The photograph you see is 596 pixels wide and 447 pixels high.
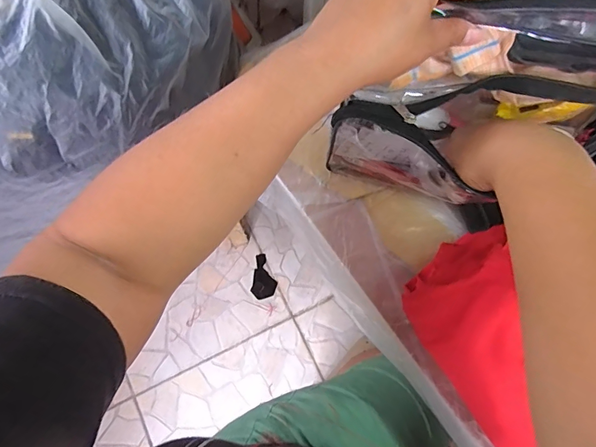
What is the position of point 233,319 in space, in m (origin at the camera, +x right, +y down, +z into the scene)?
(-0.165, 0.246, 1.017)

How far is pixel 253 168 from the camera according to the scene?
245 millimetres

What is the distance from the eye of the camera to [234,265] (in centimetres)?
104.6

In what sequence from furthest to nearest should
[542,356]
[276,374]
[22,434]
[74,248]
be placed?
[276,374], [74,248], [542,356], [22,434]

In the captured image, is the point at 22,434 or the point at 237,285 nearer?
the point at 22,434

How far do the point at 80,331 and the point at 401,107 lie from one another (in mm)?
259

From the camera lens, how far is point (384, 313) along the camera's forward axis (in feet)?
1.274

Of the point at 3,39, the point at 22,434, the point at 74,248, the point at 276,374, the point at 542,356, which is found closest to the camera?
the point at 22,434

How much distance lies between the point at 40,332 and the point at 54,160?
9.61 inches

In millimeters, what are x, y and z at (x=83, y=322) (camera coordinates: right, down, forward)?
(-107, 50, 198)

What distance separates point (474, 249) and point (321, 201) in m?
0.160

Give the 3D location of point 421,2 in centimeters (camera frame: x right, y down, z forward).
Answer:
(7.0, -12.5, 22.4)

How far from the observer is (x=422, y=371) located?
1.222ft

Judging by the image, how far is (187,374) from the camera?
97.5 cm

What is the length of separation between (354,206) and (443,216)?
9.4cm

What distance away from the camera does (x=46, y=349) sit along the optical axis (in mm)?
182

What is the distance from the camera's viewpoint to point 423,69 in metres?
0.311

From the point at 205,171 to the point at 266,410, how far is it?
1.206 feet

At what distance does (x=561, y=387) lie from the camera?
7.42 inches

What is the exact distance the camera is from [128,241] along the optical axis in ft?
0.750

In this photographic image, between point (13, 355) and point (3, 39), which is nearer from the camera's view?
point (13, 355)

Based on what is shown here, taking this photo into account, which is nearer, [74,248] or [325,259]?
[74,248]

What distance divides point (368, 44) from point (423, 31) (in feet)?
0.136
